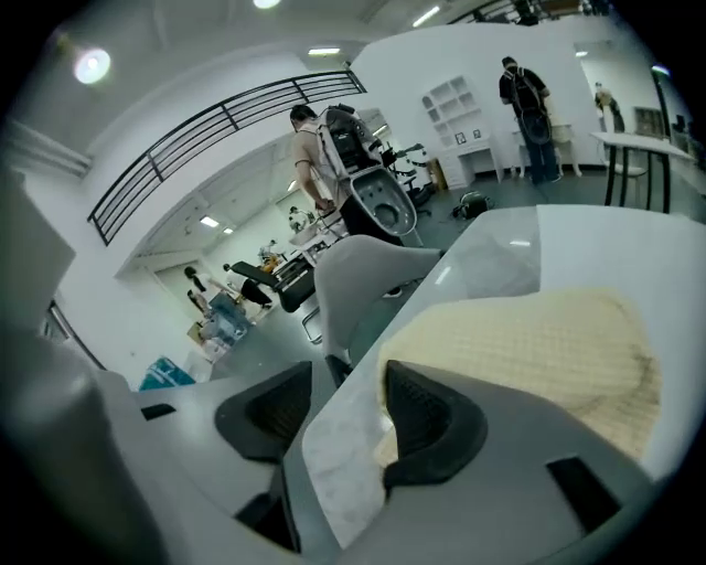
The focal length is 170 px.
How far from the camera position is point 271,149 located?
8.585 feet

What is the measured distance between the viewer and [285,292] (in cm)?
145.0

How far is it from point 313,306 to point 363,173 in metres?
1.741

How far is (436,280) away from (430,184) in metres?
3.676

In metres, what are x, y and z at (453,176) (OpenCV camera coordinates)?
(1.967, -1.946, 2.535)

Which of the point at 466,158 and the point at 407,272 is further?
the point at 466,158

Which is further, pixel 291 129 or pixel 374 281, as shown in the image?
pixel 291 129

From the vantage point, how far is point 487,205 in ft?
4.961

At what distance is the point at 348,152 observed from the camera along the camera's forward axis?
2.898ft

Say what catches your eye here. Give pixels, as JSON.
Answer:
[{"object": "pants", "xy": [530, 342]}]

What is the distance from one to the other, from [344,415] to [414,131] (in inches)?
174.76

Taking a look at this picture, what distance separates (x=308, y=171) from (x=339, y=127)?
33.7 centimetres

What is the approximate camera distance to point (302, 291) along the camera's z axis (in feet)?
4.587

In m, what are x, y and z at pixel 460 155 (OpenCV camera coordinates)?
(1.959, -2.193, 2.204)

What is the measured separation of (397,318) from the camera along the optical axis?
0.278 m

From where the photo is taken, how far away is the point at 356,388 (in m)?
0.214

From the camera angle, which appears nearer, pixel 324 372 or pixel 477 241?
pixel 477 241

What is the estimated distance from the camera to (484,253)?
0.267 meters
